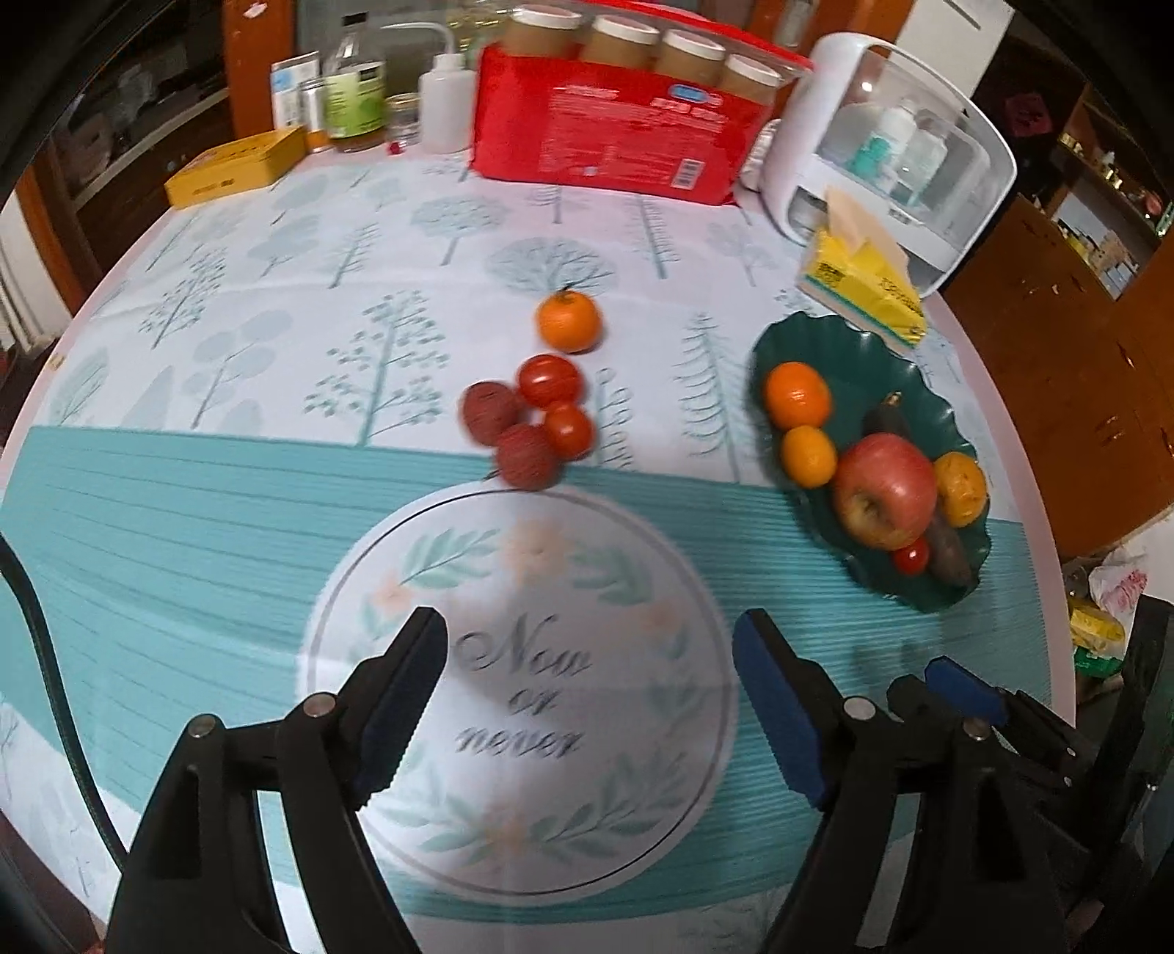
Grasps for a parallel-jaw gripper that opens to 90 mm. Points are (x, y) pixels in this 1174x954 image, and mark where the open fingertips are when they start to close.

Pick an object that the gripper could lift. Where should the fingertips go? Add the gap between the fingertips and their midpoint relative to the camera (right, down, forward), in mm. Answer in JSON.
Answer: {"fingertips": [[442, 413], [611, 438]], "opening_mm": 90, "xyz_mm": [-30, -38, 232]}

